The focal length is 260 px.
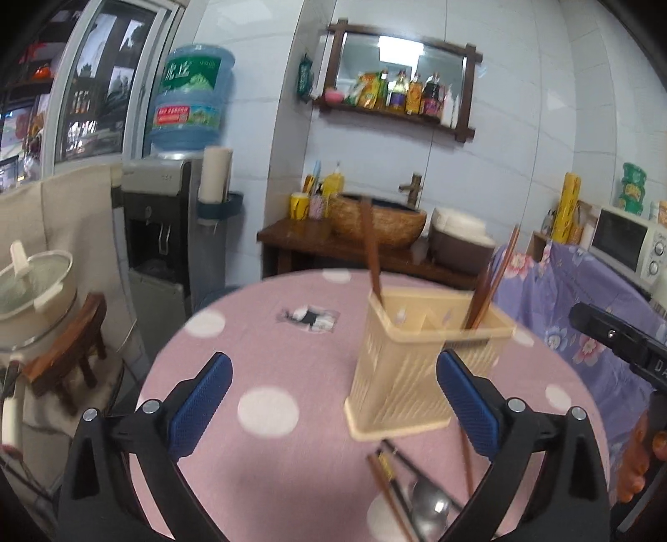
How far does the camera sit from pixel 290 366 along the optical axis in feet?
1.09

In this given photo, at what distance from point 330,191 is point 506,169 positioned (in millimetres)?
914

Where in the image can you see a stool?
[62, 351]

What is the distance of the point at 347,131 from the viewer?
1074mm

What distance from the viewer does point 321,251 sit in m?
0.84

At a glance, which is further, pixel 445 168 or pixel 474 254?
pixel 445 168

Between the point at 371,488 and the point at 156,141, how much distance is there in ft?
3.26

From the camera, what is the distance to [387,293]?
23.5 cm

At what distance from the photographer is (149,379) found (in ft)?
0.81

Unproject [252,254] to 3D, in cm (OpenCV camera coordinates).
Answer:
(-32.1, -10.2, 96.6)

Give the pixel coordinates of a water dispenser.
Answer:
[167, 234]

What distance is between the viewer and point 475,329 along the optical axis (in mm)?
251

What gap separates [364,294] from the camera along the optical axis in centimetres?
56.0

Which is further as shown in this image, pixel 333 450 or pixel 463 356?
pixel 333 450

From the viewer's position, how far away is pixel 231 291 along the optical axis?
965mm

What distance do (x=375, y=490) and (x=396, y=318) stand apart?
18.0 centimetres

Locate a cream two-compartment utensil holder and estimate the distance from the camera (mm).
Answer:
(417, 359), 186 mm

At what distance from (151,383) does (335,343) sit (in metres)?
0.28

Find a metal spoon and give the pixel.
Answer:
(432, 511)

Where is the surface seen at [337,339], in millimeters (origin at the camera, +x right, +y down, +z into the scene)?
(4, 94, 402)

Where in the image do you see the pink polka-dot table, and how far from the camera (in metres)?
(271, 367), 0.323 metres

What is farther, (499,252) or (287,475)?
(499,252)
